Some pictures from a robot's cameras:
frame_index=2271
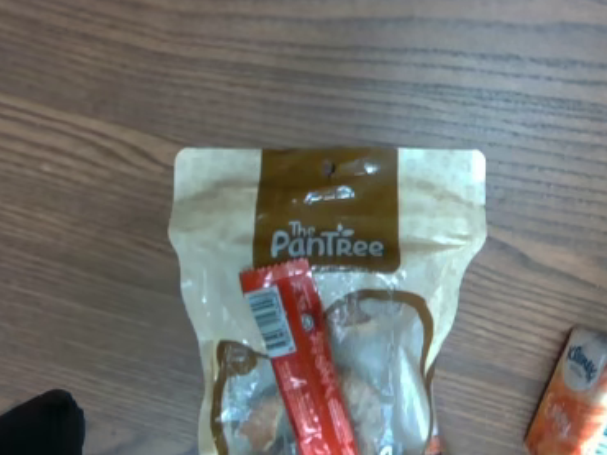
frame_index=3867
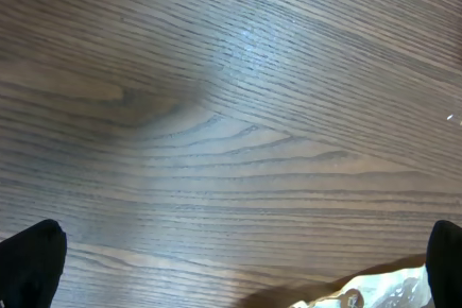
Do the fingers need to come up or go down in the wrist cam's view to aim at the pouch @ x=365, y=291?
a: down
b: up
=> a
